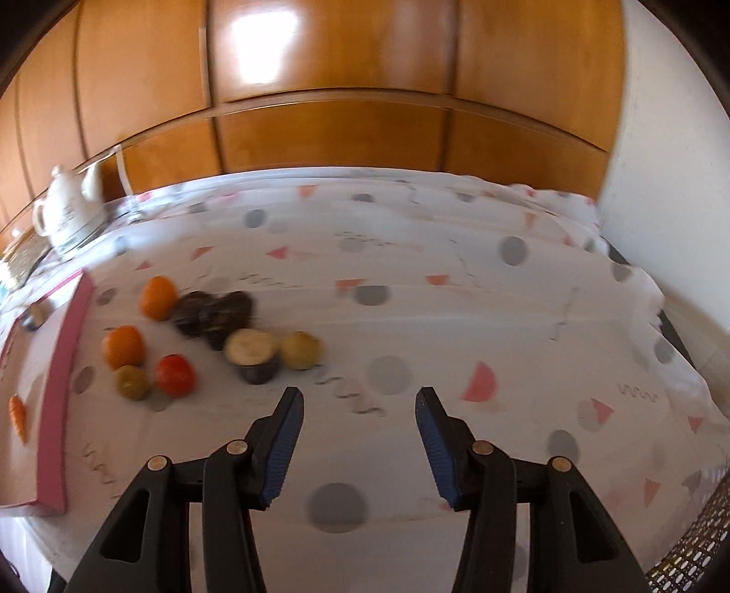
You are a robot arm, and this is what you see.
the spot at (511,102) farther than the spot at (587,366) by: 0.129 meters
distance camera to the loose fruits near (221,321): 0.169 meters
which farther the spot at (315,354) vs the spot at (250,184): the spot at (250,184)
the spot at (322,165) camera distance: 0.420 meters
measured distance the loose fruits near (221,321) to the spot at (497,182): 0.495 meters
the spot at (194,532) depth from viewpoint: 0.101 meters
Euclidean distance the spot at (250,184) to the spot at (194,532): 0.448 meters
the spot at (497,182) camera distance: 0.423 meters
